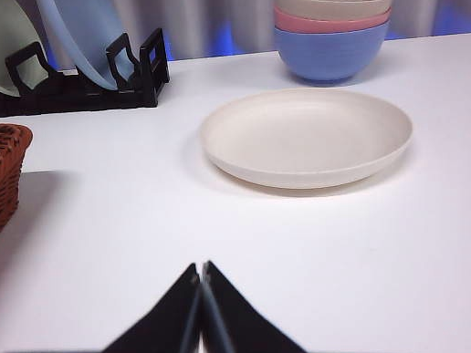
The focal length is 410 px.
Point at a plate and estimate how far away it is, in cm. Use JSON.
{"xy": [302, 137], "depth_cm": 43.9}
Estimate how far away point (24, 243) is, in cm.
33.7
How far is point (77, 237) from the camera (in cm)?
33.8
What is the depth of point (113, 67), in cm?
55.9
